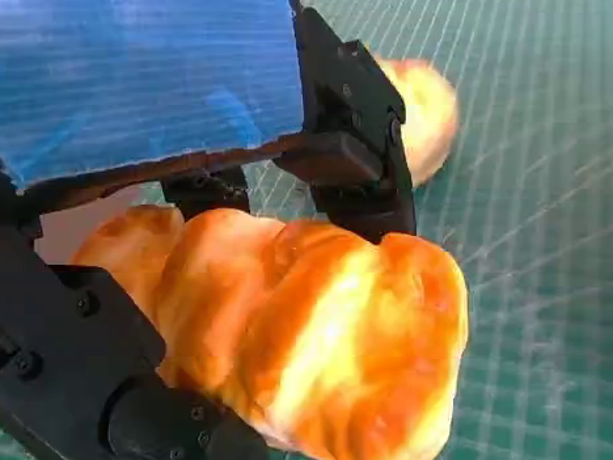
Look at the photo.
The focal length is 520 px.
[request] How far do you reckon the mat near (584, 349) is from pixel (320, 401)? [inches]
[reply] Around 4.0 inches.
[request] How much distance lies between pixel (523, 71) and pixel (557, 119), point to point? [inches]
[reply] Around 1.8 inches.
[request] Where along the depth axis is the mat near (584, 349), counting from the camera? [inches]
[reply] Around 6.6 inches.
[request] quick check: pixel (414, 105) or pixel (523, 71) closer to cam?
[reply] Pixel (414, 105).
